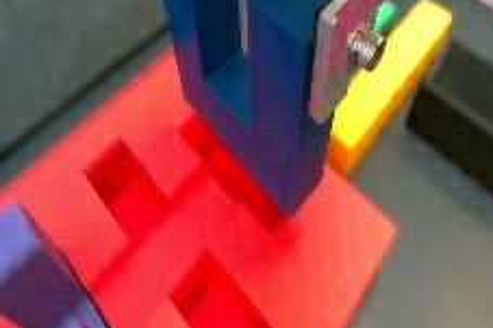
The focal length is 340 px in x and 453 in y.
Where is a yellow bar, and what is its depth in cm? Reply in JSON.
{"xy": [374, 98], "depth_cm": 32.1}
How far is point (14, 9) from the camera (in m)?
0.330
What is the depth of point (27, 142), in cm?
34.0
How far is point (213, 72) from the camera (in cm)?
20.9
